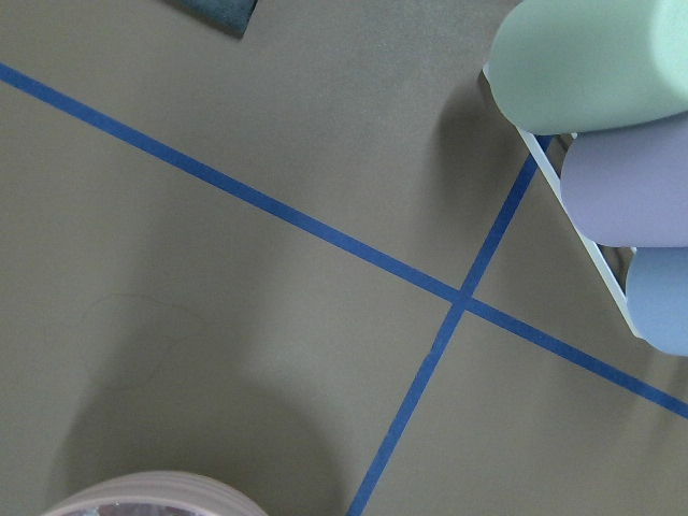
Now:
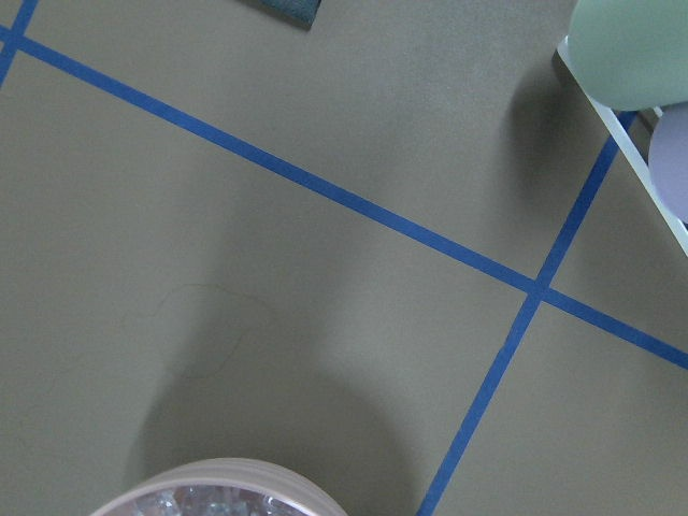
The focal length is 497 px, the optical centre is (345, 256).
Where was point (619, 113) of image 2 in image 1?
[538, 136]
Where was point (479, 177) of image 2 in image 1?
[408, 191]
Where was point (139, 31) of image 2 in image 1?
[61, 30]
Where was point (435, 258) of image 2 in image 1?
[365, 269]
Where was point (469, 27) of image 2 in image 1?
[399, 44]
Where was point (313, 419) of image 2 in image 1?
[243, 428]
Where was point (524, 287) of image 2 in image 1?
[448, 297]
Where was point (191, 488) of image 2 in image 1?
[116, 504]
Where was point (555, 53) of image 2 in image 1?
[480, 73]
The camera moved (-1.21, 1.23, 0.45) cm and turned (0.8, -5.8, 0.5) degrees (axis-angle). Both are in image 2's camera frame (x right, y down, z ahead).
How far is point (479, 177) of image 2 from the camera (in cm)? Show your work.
Match in image 1: (408, 191)
Lens distortion: small
With the camera's turn undone = (408, 191) rotated by (-0.8, 5.8, -0.5) degrees = (459, 196)
Parallax in x = 459 - 479 = -20 px
Pixels from centre = 459 - 345 = 114 px
Depth = (focal length * move right - pixels from centre * move ahead) / parallax = (497 * (-1.21) - 114 * 0.45) / (-20) = (-601.37 - 51.3) / (-20) = -652.67 / (-20) = 32.6 cm
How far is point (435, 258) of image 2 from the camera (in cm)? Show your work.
Match in image 1: (365, 269)
Lens distortion: small
With the camera's turn undone = (365, 269) rotated by (-0.8, 5.8, -0.5) degrees = (416, 276)
Parallax in x = 416 - 435 = -19 px
Pixels from centre = 416 - 345 = 71 px
Depth = (focal length * move right - pixels from centre * move ahead) / parallax = (497 * (-1.21) - 71 * 0.45) / (-19) = (-601.37 - 31.95) / (-19) = -633.32 / (-19) = 33.3 cm
